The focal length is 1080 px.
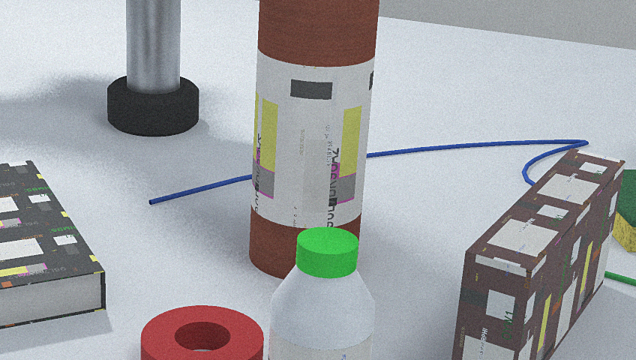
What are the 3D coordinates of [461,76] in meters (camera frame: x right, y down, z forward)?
(0.155, -0.112, 1.167)

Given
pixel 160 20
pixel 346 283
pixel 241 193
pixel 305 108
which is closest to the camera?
pixel 346 283

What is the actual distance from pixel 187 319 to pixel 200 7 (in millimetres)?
800

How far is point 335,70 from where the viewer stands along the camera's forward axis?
66.4cm

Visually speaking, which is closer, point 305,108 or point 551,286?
point 551,286

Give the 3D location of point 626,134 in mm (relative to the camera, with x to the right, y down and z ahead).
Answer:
(294, -43, 1027)

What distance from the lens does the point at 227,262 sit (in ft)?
2.426

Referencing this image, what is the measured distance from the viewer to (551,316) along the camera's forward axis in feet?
2.048

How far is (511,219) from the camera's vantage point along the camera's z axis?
0.611 meters

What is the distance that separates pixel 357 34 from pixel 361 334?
8.42 inches

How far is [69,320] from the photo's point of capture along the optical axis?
65.7 cm

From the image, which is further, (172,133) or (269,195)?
(172,133)

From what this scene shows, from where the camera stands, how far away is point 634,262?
30.59 inches

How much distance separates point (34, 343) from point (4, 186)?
6.76 inches

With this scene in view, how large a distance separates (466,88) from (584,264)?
47.8 cm

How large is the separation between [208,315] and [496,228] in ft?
0.576

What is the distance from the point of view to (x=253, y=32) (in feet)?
4.180

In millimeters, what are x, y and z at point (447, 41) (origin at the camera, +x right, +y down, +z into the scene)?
(155, -166, 1291)

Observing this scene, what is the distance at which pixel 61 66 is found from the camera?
1112 mm

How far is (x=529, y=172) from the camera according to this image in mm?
923

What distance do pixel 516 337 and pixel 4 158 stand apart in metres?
0.485

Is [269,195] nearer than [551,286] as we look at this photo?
No

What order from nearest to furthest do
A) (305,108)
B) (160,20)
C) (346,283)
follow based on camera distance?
(346,283), (305,108), (160,20)
